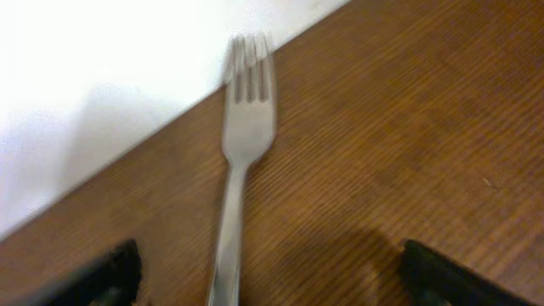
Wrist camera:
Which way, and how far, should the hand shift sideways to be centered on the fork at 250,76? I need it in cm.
1.1 to the left
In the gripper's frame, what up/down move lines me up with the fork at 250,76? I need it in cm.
4.6 up
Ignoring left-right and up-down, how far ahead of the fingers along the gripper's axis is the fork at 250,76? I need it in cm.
8.6
